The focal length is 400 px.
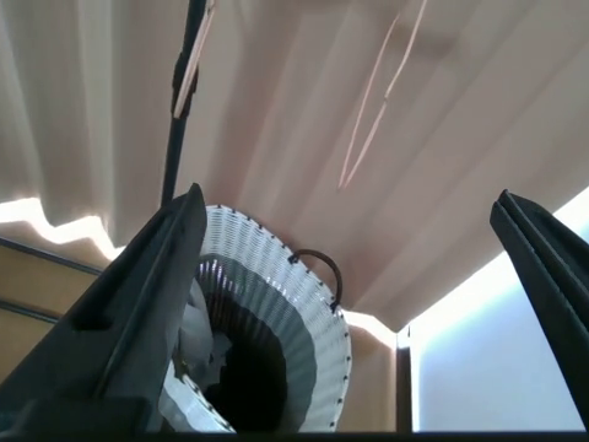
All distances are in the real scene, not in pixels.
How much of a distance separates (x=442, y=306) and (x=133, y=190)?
0.932m

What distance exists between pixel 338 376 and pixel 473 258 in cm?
52.8

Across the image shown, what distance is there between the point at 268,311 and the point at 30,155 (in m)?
0.649

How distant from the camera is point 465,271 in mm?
1080

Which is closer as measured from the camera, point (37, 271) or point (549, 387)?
point (549, 387)

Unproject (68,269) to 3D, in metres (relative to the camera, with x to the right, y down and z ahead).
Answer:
(-0.600, 0.129, 1.091)

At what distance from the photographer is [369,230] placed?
3.442ft

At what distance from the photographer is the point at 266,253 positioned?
2.873 feet

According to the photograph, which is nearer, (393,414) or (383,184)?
(383,184)

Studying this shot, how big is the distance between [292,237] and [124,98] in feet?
1.749

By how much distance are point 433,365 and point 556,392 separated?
409 mm

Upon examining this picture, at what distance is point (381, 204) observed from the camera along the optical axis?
98.4cm

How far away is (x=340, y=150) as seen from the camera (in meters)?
0.882

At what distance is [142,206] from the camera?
1.073 metres

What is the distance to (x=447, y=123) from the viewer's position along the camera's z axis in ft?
2.613

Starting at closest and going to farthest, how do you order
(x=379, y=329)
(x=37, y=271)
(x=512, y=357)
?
(x=512, y=357)
(x=37, y=271)
(x=379, y=329)

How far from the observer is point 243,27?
0.688 metres

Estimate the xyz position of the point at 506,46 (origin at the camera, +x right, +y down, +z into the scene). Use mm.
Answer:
(369, -305, 661)

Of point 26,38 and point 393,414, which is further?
point 393,414

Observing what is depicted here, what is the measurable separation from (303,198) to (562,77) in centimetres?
59.7

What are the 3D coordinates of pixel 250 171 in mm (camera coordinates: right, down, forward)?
(-100, -117, 947)

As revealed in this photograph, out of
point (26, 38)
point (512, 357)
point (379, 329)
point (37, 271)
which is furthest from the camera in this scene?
point (379, 329)

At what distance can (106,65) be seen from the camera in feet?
2.523
